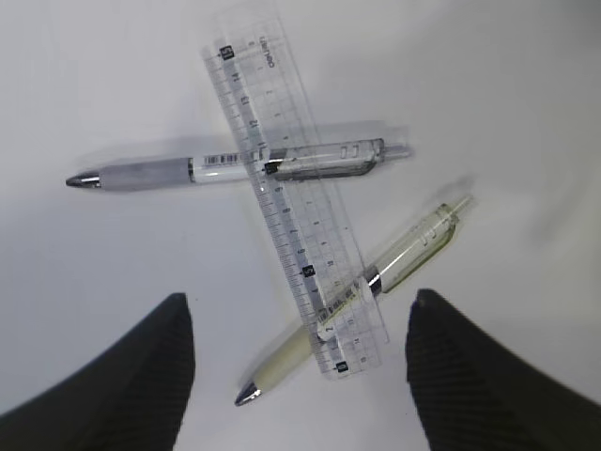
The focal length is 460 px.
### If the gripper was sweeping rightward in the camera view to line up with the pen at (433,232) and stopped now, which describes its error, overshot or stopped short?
stopped short

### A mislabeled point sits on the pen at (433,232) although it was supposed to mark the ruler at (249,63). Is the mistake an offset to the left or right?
right

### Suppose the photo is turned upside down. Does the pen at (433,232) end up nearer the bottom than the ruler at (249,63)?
no

